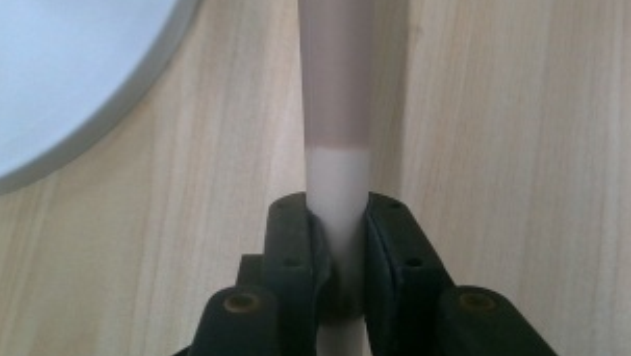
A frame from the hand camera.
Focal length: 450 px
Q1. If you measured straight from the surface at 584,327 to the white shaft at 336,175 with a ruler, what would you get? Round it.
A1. roughly 10 cm

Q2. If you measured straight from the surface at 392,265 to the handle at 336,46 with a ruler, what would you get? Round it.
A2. roughly 4 cm

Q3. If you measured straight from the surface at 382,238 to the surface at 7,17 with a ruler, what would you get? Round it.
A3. roughly 15 cm

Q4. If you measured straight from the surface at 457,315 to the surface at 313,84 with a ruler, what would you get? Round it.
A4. roughly 5 cm

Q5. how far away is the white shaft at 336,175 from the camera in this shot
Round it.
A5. Maybe 9 cm.

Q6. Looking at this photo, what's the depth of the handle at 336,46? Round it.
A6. 8 cm from the camera.

